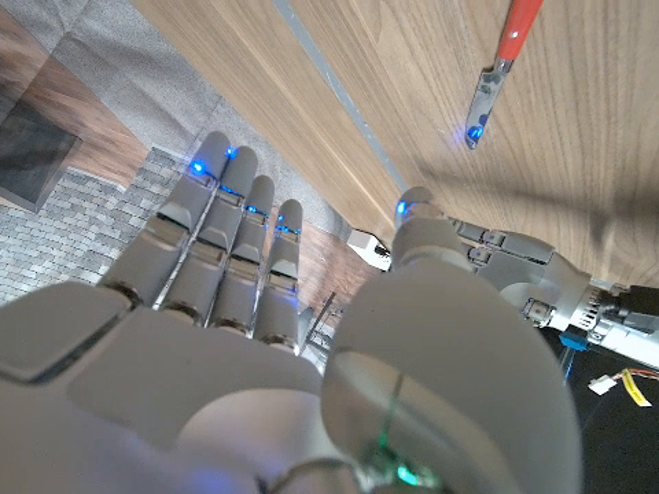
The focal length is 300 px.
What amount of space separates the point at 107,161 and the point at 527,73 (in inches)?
21.22

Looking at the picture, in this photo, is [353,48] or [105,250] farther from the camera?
[105,250]

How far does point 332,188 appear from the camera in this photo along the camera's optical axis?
27.04 inches

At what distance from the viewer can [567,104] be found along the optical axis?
280 mm

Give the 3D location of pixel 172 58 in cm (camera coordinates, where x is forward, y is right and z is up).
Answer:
(48.2, -26.5, 29.2)

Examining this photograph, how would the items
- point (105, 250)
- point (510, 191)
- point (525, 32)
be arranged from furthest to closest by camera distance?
point (105, 250)
point (510, 191)
point (525, 32)

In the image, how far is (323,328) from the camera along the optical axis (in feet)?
3.228

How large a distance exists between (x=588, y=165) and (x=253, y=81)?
40.6cm

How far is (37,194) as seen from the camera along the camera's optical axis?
1.266 feet

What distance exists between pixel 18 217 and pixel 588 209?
722 mm

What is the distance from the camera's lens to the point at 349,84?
36.6cm

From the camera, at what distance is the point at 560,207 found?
398mm

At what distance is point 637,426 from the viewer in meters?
1.263

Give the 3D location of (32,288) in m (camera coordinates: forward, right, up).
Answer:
(0.415, -0.470, -0.061)

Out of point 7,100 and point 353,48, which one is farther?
point 7,100

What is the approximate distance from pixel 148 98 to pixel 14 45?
6.58 inches

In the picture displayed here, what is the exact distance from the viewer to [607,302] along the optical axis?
1.166 feet

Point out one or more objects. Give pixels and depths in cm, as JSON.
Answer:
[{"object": "knife", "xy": [501, 61], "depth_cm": 25.7}]
